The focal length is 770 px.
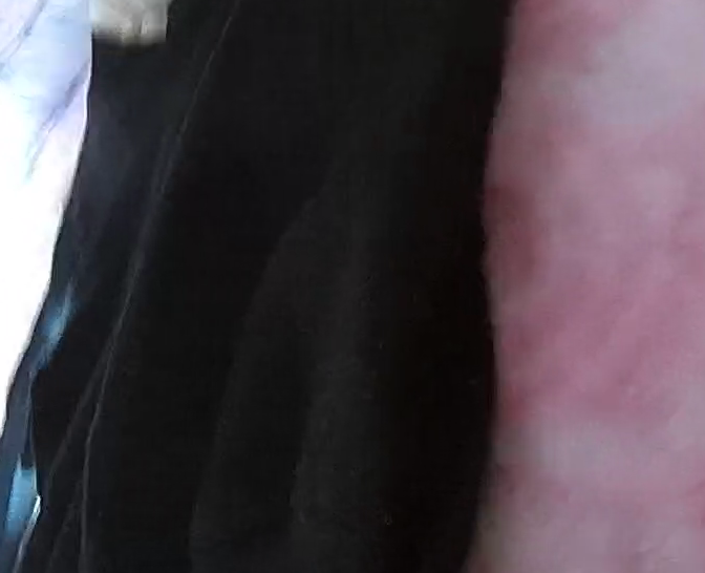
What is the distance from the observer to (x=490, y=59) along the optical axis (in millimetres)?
185

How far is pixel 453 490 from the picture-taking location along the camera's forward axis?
0.489ft

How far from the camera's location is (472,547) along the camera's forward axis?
0.477 ft

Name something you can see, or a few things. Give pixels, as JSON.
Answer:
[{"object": "fabric", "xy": [313, 257]}]

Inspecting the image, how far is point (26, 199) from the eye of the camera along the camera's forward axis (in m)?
0.538

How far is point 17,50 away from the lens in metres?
0.667

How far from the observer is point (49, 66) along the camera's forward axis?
64.9 cm

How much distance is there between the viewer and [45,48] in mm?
681
